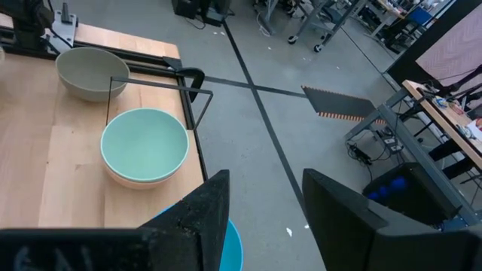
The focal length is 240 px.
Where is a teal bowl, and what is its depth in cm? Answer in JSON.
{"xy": [144, 141], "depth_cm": 48.3}
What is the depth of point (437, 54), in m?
3.855
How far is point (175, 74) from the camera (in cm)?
76.8
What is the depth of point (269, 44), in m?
3.332
